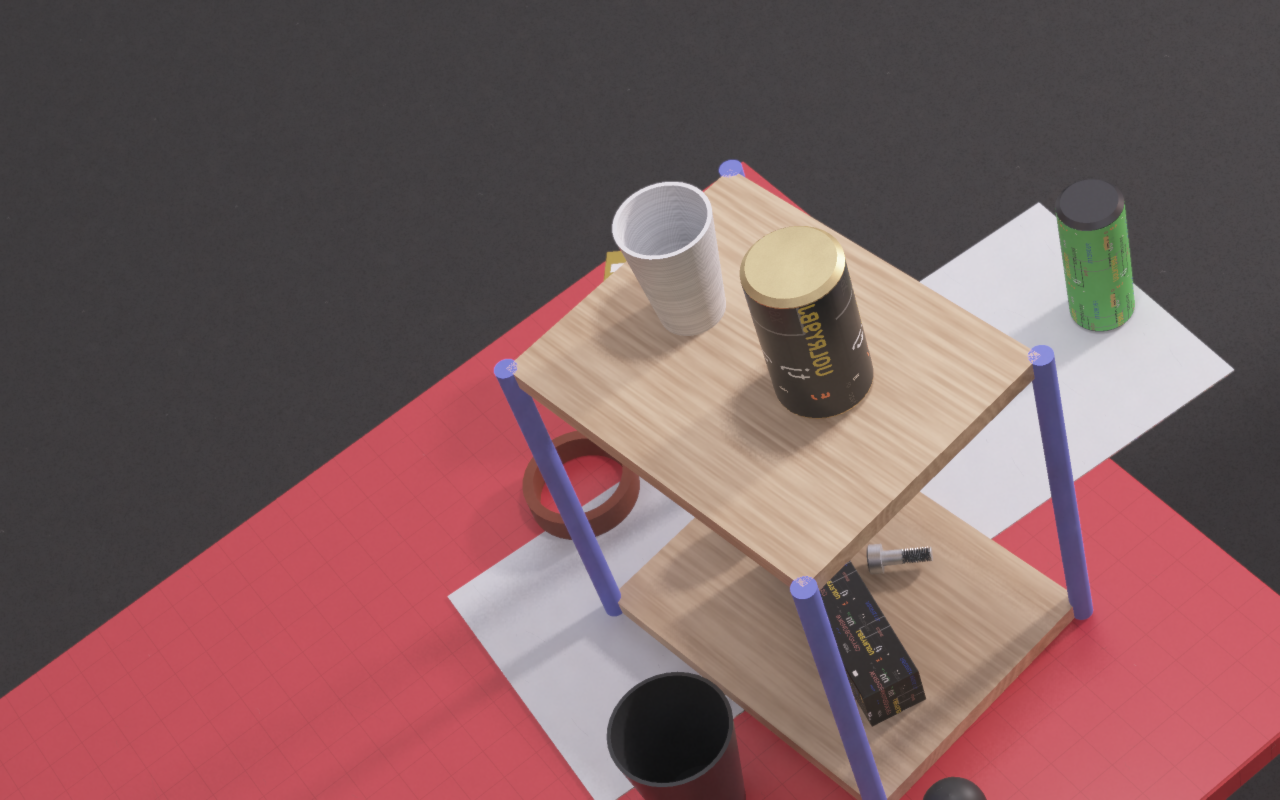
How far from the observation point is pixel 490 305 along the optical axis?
288.0 centimetres

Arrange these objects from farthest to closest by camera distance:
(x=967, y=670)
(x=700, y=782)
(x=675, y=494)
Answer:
(x=967, y=670) → (x=700, y=782) → (x=675, y=494)

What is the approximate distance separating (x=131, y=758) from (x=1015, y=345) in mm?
811

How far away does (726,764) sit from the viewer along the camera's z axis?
5.189 ft

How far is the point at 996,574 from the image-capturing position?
1714 mm

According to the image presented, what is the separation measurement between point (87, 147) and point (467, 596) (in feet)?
5.39

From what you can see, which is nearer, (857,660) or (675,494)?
(675,494)

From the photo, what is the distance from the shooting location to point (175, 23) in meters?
3.38

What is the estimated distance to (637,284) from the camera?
1576 millimetres

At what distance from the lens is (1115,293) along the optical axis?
5.935 ft

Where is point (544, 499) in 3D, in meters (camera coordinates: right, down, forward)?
(-0.079, 0.083, 1.882)

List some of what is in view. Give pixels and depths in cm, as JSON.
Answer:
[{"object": "cup", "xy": [679, 274], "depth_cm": 147.6}, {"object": "can", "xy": [807, 321], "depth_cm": 138.6}]

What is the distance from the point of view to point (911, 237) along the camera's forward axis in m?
2.78

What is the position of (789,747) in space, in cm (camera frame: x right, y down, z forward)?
(11.1, 25.9, 168.7)

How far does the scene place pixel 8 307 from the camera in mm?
3090

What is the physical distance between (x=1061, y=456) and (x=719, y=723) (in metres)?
0.32

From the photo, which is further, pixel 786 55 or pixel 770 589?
pixel 786 55

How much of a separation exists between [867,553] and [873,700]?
135 millimetres
